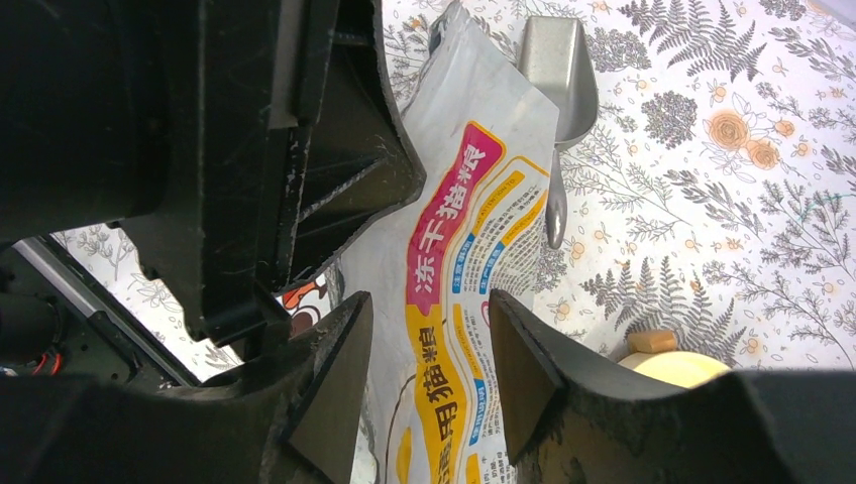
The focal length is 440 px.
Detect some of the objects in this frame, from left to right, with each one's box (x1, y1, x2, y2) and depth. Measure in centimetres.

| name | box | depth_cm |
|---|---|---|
| metal scoop | [518, 16, 599, 249] | 44.6 |
| pale yellow bowl | [619, 351, 730, 388] | 36.1 |
| brown wooden block | [627, 330, 677, 354] | 35.8 |

